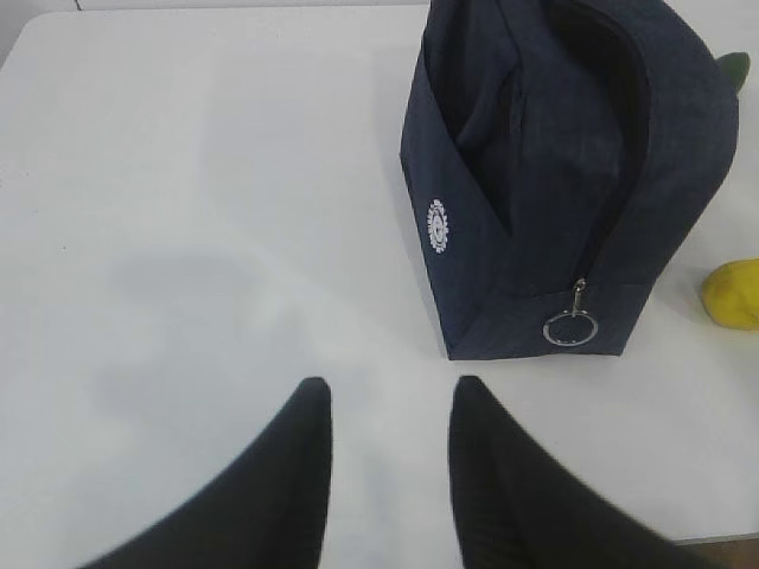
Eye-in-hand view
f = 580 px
[INFO] EE-frame vertical error the bag at (571, 129): 0.036 m up
[INFO] axial distance tip to the small white round logo at (435, 216): 0.247 m
[INFO] range to the lemon at (731, 287) from gripper tips: 0.349 m
[INFO] the bag at (571, 129) left/right of gripper: right
[INFO] jaw tips to the bag at (571, 129) forward along the gripper's pointing direction: 0.161 m
[INFO] the small white round logo at (435, 216) left/right from fingers: 0.031 m right
